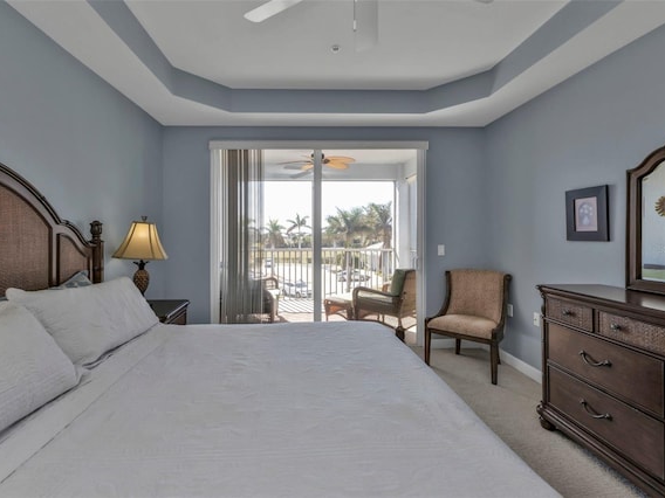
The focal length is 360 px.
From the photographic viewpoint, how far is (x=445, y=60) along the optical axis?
299 centimetres

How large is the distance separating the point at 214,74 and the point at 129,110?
81cm

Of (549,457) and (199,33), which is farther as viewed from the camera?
(199,33)

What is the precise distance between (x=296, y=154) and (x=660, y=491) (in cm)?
370

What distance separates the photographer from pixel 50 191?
2.12 m

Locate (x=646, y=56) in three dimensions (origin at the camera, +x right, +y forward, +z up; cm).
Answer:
(191, 221, 117)

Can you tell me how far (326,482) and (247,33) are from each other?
277 centimetres

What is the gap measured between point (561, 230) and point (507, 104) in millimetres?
1291

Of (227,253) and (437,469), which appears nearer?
(437,469)

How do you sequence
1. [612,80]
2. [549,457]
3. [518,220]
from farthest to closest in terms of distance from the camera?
[518,220], [612,80], [549,457]

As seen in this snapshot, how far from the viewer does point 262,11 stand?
1.86 meters

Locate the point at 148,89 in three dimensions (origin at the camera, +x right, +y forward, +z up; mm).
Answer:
(-1506, 2878, 1305)

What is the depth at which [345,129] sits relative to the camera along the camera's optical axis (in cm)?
392

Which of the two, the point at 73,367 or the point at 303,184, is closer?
the point at 73,367

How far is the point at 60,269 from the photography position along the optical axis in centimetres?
215

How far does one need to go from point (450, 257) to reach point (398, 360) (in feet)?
8.52

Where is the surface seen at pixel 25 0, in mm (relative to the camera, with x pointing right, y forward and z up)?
(-1547, 1762, 1252)

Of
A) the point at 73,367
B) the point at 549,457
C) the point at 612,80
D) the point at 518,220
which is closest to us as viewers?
the point at 73,367

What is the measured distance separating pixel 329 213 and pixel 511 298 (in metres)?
2.09

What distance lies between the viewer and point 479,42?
272 centimetres

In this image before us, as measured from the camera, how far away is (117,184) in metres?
2.90

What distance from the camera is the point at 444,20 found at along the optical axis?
2432mm

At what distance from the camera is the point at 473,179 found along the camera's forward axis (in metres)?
4.05
